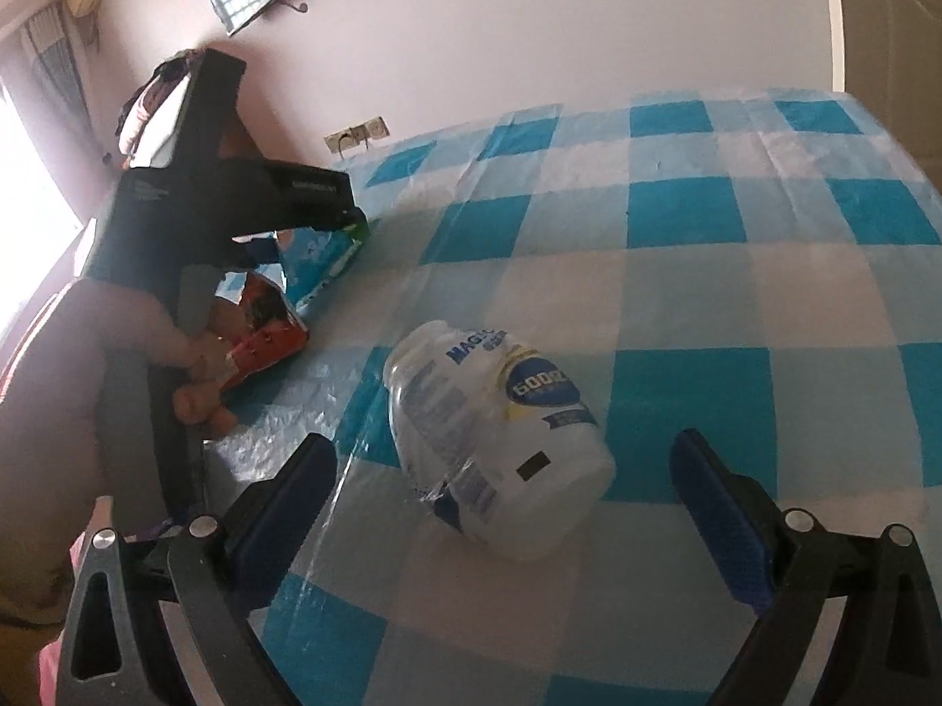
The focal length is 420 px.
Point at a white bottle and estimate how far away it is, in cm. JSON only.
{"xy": [498, 438], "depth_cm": 10.3}
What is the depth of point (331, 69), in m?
1.29
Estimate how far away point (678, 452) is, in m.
0.10
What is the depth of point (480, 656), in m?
0.09
